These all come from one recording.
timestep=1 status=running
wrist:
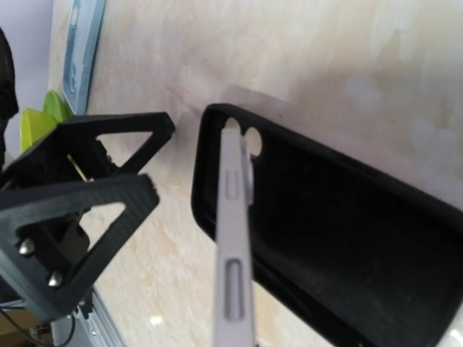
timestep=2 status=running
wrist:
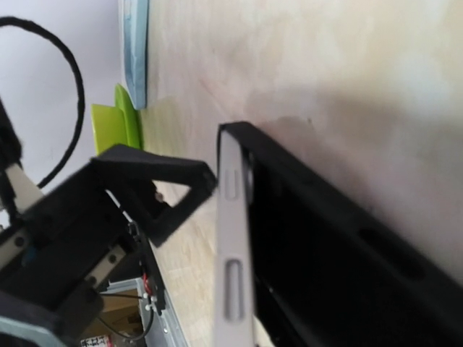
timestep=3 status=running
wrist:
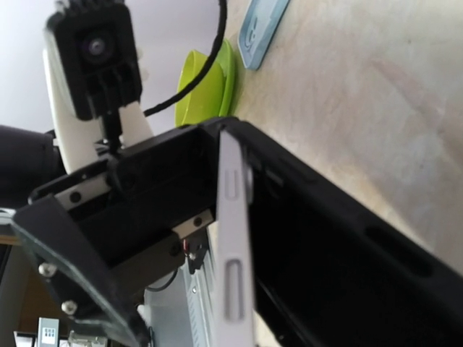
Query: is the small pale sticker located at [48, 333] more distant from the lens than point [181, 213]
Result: yes
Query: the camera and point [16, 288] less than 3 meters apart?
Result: no
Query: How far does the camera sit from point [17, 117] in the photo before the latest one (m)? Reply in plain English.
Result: Somewhere near 0.60 meters.
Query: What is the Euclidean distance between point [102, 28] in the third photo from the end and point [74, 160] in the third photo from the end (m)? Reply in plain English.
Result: ~0.17 meters
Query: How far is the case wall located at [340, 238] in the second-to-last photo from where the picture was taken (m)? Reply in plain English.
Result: About 0.09 meters from the camera.
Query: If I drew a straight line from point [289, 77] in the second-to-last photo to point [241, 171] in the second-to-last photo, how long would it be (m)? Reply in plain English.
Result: Around 0.04 meters.
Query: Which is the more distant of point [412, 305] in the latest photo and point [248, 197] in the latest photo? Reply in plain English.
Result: I think point [248, 197] in the latest photo.
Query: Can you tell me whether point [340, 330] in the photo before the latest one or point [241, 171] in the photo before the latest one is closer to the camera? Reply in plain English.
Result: Point [340, 330] in the photo before the latest one is the nearer one.
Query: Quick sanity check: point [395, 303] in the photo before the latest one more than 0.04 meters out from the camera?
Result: yes
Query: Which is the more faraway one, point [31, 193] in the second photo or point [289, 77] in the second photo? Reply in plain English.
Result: Farther: point [31, 193] in the second photo
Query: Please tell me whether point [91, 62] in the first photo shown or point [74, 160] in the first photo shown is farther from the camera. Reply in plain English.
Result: That would be point [91, 62] in the first photo shown.
